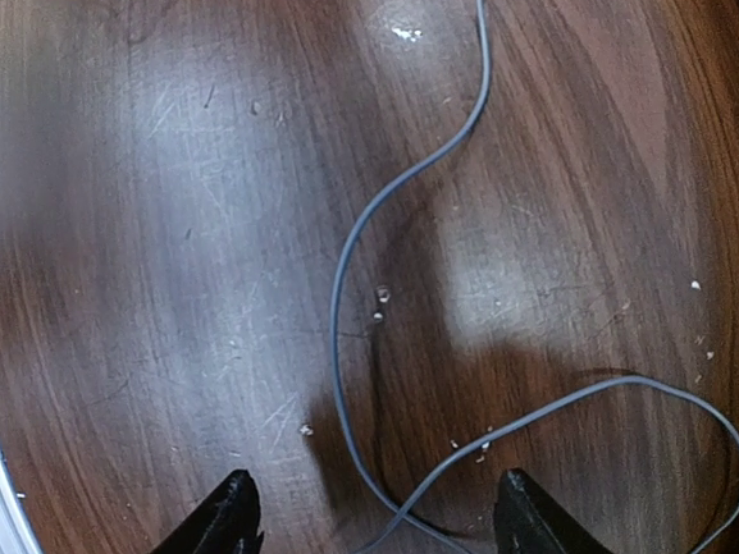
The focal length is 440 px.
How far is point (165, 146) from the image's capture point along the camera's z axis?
0.119 m

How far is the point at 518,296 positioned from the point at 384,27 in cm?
8.3

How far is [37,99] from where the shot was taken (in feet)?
0.420

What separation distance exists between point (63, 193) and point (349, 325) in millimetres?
112

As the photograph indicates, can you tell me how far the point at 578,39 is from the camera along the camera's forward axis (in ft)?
0.337

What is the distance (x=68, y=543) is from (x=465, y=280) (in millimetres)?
192

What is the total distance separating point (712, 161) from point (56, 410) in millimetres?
236

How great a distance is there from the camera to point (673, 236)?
101mm

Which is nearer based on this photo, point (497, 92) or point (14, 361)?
point (497, 92)

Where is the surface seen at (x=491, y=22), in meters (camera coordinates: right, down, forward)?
(0.035, -0.072, 0.106)

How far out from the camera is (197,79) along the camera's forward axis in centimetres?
11.8

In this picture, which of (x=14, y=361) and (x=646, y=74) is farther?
(x=14, y=361)

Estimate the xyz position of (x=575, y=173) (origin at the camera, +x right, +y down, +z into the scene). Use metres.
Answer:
(0.055, -0.027, 0.104)

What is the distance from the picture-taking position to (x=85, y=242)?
12.4 cm

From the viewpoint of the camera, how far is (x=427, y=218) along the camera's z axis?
0.360ft

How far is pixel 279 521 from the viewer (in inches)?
4.59

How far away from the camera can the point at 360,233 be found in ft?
0.366

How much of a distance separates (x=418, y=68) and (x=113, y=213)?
104 mm

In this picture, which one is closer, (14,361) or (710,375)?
(710,375)

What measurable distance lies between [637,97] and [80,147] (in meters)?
0.180

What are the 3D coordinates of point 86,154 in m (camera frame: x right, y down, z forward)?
(-0.098, -0.042, 0.124)
